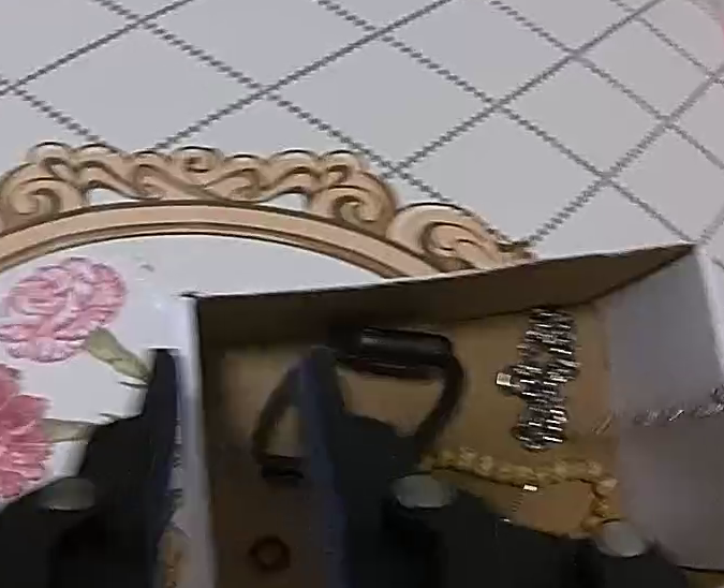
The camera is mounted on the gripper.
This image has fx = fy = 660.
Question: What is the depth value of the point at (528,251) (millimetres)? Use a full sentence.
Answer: The point at (528,251) lies at roughly 273 mm from the camera.

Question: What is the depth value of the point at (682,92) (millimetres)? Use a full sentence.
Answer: The point at (682,92) lies at roughly 324 mm from the camera.

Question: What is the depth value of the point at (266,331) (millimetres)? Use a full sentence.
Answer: The point at (266,331) lies at roughly 211 mm from the camera.

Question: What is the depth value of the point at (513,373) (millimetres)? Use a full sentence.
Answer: The point at (513,373) lies at roughly 254 mm from the camera.

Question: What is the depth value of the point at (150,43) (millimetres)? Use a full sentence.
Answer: The point at (150,43) lies at roughly 251 mm from the camera.

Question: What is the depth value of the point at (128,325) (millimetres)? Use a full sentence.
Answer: The point at (128,325) lies at roughly 225 mm from the camera.

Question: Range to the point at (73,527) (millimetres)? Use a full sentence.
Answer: The photo places the point at (73,527) at a depth of 73 mm.

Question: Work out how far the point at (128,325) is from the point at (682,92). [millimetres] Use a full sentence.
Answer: The Euclidean distance from the point at (128,325) to the point at (682,92) measures 306 mm.

